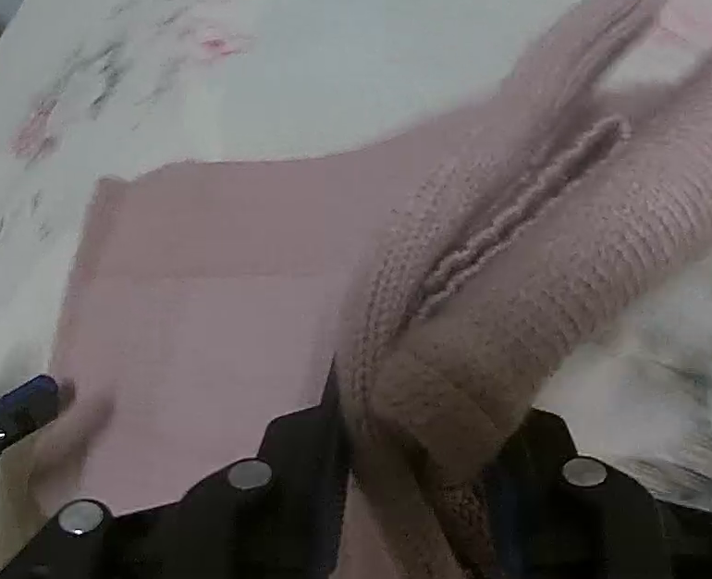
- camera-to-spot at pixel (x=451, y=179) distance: 118 millimetres
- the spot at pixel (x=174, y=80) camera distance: 456 millimetres
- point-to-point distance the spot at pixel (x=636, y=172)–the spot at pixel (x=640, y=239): 13 millimetres
